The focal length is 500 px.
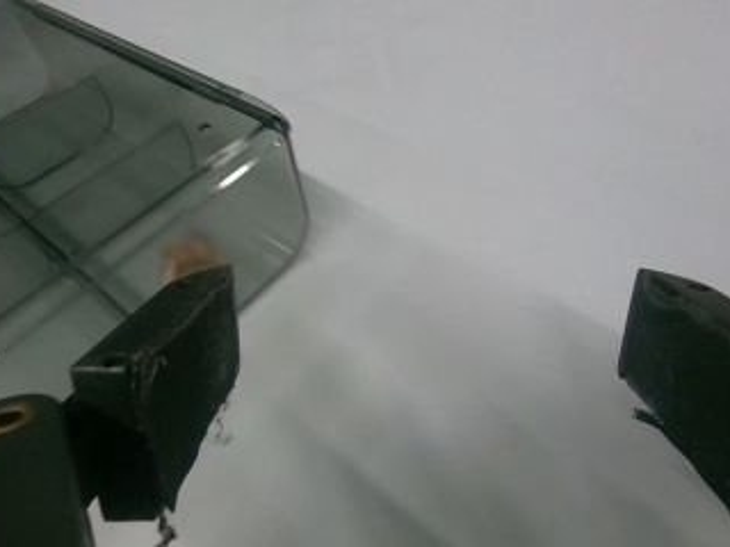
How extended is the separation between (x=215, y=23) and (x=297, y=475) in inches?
10.24

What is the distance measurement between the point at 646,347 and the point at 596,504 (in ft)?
0.158

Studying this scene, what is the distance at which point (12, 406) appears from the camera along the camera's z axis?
0.210 ft

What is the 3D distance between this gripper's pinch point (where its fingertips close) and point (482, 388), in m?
0.037

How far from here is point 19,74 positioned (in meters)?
0.232

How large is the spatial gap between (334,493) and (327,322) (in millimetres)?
49

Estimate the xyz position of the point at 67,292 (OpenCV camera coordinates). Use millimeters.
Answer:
(-98, 6, 166)

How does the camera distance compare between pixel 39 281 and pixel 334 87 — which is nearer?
pixel 39 281

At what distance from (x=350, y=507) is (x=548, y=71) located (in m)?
0.200

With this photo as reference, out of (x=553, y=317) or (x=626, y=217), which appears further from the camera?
(x=626, y=217)

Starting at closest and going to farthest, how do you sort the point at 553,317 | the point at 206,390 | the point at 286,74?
the point at 206,390, the point at 553,317, the point at 286,74

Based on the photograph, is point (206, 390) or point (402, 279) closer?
point (206, 390)

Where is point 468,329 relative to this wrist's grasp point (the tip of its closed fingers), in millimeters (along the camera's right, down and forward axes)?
(18, 10, 31)

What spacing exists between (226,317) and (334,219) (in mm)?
91

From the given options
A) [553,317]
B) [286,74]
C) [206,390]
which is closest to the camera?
[206,390]

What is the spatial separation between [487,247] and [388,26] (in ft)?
0.528

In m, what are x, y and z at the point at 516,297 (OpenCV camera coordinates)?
(0.046, 0.007, 0.148)

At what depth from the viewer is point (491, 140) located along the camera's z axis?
7.68 inches

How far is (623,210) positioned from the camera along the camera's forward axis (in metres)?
0.165

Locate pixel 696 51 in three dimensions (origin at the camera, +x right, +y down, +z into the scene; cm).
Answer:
(15.2, -10.2, 22.0)

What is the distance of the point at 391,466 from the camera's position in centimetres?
12.2

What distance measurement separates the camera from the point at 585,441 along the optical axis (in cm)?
12.0

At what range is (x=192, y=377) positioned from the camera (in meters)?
0.077

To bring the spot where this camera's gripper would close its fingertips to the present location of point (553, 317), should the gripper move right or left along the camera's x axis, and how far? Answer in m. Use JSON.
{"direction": "right", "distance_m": 0.042}

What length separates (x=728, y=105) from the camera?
0.194m

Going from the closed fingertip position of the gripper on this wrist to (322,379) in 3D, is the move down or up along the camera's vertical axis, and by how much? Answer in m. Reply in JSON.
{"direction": "down", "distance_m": 0.023}

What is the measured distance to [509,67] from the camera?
0.744ft
